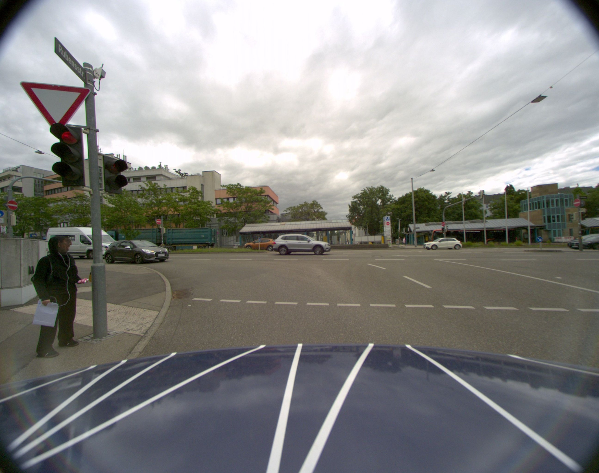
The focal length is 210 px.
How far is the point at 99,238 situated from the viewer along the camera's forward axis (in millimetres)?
18736

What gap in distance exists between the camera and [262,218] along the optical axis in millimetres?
42925

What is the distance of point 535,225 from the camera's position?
38.1 m

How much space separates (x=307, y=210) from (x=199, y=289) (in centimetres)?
3613

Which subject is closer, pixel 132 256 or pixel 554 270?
pixel 554 270

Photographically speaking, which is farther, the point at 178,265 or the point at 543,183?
the point at 543,183

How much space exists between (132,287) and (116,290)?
0.41 metres

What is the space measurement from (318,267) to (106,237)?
20259 millimetres

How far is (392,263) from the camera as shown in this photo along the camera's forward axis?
10.2 metres

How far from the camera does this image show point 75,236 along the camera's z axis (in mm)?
17275

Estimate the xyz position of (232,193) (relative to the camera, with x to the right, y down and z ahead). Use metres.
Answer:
(-14.75, -9.81, 45.21)

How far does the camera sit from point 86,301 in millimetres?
3122

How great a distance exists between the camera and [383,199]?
71105 mm

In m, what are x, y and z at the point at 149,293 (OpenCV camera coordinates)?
(-4.27, 1.56, 5.96)

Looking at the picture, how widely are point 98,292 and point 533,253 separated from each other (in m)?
21.3

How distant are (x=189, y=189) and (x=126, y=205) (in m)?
21.3

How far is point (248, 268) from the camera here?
34.0ft

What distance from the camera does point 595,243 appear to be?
64.8 feet

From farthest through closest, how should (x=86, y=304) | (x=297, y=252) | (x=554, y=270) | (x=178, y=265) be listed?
1. (x=297, y=252)
2. (x=178, y=265)
3. (x=554, y=270)
4. (x=86, y=304)

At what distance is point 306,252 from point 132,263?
11160mm

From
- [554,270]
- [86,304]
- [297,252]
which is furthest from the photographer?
[297,252]

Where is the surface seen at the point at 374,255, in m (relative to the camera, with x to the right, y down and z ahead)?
(5.37, 1.19, 15.27)
